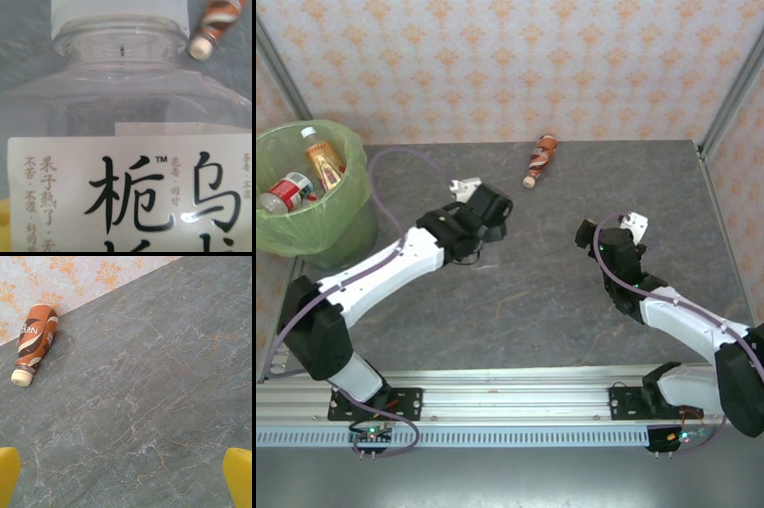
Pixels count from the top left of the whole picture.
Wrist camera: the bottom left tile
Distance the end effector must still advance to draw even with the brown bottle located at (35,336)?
12 in.
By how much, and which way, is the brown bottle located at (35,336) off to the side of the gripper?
6 in left.
